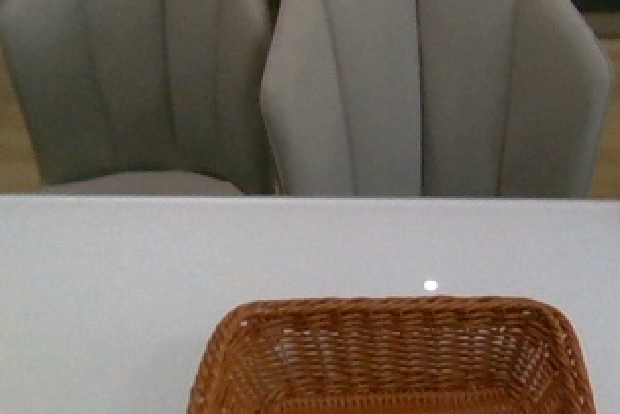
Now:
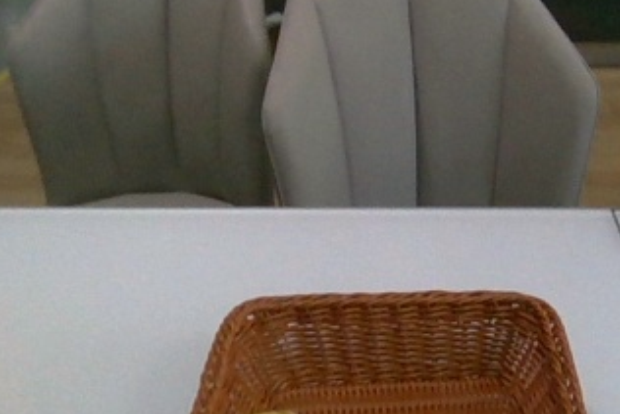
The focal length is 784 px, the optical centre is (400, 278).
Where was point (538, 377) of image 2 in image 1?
[549, 391]
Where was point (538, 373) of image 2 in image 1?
[549, 387]
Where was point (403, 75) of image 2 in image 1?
[407, 53]
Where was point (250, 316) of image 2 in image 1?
[244, 322]
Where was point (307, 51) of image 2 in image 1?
[307, 28]
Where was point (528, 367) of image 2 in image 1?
[539, 379]
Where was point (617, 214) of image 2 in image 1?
out of view
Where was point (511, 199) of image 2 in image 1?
[518, 183]
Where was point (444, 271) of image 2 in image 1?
[449, 268]
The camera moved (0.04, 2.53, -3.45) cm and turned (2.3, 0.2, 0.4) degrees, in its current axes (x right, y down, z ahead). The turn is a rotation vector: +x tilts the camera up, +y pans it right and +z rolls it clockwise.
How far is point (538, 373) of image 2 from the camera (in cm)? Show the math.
Match in image 1: (549, 387)
Lens distortion: small
Corrected for the turn = (549, 387) rotated by (-2.3, -0.2, -0.4) degrees = (548, 418)
Shift in y = 418 - 373 = 45 px
Pixels from centre = 418 - 278 = 140 px
Depth = (focal length × move down - pixels from centre × move ahead) / shift = (784 × 2.53 - 140 × (-3.45)) / 45 = (1983.52 - (-483)) / 45 = 2466.52 / 45 = 54.8 cm
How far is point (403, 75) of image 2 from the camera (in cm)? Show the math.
Match in image 1: (407, 53)
Lens distortion: small
Corrected for the turn = (407, 53) rotated by (-2.3, -0.2, -0.4) degrees = (403, 87)
Shift in y = 87 - 75 = 12 px
Pixels from centre = 87 - 278 = -191 px
Depth = (focal length × move down - pixels from centre × move ahead) / shift = (784 × 2.53 - (-191) × (-3.45)) / 12 = (1983.52 - 658.95) / 12 = 1324.57 / 12 = 110.4 cm
